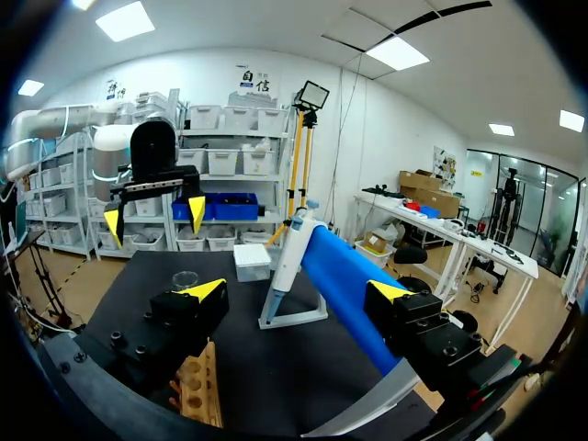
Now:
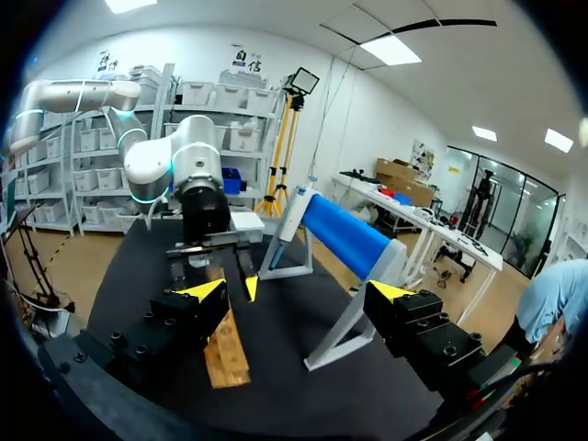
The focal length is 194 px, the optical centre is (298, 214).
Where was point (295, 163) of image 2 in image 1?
[314, 183]
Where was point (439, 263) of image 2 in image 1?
[471, 276]
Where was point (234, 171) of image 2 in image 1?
[252, 196]
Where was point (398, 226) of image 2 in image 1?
[426, 241]
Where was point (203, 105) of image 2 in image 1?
[212, 129]
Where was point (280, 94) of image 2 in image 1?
[291, 111]
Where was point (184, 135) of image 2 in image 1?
moved
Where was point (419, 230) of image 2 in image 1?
[449, 243]
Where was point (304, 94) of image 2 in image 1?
[316, 109]
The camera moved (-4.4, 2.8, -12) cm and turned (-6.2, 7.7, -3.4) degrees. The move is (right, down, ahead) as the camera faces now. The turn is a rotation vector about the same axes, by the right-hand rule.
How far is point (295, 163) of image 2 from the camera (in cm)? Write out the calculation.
Match in image 1: (314, 183)
Lens distortion: small
Corrected for the turn = (314, 183) rotated by (6.2, -7.7, 3.4) degrees = (290, 161)
Parallax in x = 290 - 295 = -5 px, too small to triangulate
Depth by eye: about 261.5 cm
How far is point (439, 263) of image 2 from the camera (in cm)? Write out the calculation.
Match in image 1: (471, 276)
Lens distortion: too large to triangulate
Depth by eye: about 234.1 cm
